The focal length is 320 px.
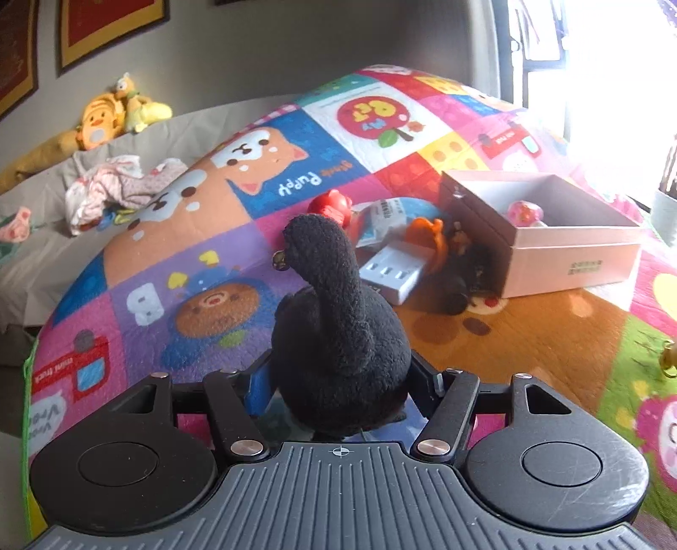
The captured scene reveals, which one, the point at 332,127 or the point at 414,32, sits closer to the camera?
the point at 332,127

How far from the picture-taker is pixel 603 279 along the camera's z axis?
0.251 m

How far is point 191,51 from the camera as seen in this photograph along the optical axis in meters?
0.987

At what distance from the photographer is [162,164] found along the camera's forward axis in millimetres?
862

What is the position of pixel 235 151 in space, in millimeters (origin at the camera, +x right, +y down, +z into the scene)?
(-157, -193, 435)

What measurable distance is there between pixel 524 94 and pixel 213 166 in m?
3.472

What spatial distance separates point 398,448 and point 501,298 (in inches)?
9.40

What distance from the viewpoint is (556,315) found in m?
0.231

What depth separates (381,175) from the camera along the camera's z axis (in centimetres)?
45.4

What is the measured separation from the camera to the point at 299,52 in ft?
3.449

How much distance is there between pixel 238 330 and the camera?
254 mm

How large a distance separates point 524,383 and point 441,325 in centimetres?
15.7

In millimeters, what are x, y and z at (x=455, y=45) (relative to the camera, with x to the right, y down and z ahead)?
(334, -668, 675)

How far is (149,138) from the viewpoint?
0.983m

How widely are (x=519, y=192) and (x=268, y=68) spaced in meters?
1.138

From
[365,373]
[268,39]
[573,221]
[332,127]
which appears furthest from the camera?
[268,39]

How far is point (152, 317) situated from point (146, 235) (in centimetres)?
11.6

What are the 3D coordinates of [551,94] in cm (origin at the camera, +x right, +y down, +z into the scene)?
(202.3, -175.9, 211.2)

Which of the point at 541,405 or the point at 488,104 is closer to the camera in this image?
the point at 541,405

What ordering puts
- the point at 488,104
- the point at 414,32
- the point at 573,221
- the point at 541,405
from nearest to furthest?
the point at 541,405 < the point at 573,221 < the point at 488,104 < the point at 414,32

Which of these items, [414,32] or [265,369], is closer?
[265,369]

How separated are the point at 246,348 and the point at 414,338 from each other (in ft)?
0.426

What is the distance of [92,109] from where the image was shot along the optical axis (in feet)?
3.121
